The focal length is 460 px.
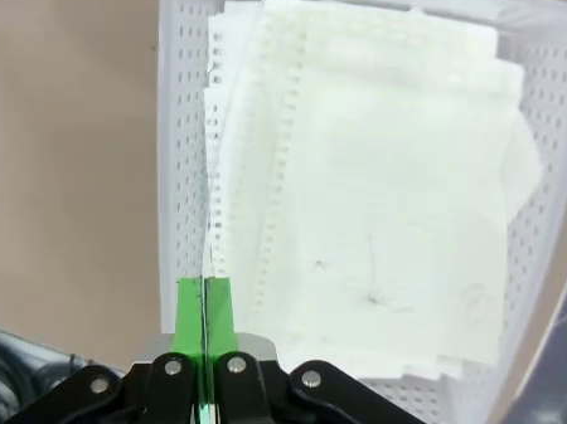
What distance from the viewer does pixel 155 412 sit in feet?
0.29

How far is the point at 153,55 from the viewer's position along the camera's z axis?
11.18 inches

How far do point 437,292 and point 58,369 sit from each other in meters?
0.56

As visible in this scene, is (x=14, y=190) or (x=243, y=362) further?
(x=14, y=190)

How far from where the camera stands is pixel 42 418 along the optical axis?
0.272 feet

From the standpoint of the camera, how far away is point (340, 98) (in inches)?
10.29

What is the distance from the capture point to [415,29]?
0.811ft

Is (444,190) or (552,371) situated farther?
(552,371)

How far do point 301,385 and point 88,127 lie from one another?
0.27 metres

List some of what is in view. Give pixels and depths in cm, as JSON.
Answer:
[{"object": "paper", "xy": [372, 180], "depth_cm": 27.2}, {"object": "white basket", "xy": [173, 142], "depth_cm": 22.9}]

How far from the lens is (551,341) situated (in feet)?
4.20

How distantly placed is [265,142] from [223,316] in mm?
158

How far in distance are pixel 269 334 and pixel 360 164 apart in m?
0.14

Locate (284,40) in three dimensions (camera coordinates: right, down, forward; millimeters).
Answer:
(1, -98, 252)

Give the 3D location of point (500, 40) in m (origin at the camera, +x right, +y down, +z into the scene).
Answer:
(0.133, -0.102, 0.243)

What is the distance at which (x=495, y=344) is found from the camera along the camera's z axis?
0.830ft

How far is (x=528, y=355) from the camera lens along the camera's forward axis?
32.6 cm

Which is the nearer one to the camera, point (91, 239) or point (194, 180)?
point (194, 180)
